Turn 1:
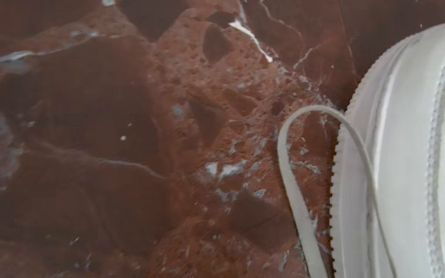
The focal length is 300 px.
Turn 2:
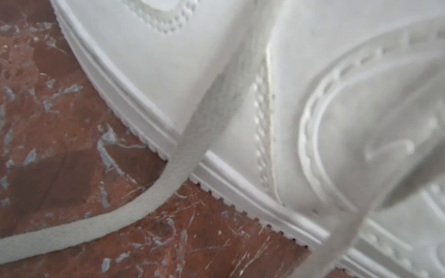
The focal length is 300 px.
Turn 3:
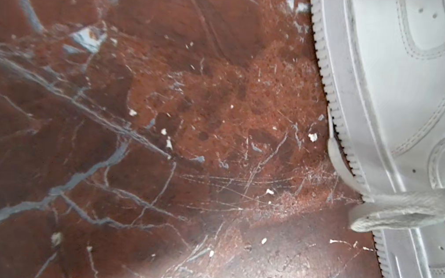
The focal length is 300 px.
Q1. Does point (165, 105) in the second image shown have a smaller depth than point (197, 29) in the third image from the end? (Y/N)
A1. Y

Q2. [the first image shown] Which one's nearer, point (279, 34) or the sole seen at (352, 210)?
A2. the sole seen at (352, 210)

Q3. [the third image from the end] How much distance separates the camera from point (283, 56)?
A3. approximately 15.2 cm

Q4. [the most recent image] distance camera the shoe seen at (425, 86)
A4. approximately 14.2 cm

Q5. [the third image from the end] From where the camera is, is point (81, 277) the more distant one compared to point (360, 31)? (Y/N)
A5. N

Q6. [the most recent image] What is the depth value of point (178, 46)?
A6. approximately 15.1 cm

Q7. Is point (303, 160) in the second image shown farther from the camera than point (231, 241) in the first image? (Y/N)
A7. N

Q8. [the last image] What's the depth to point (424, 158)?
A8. approximately 14.3 cm

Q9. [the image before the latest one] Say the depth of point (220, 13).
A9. approximately 7.0 cm

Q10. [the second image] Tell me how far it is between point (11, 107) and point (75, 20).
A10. approximately 5.1 cm

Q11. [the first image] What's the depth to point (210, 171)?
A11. approximately 14.2 cm

